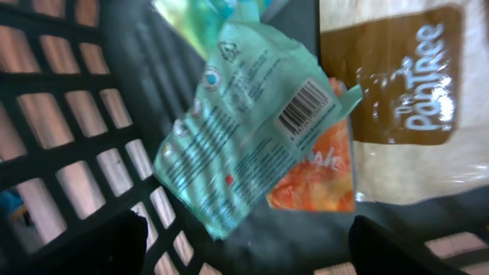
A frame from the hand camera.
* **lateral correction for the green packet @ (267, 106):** Right.
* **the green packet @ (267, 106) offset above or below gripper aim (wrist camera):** Up 3.2 cm.
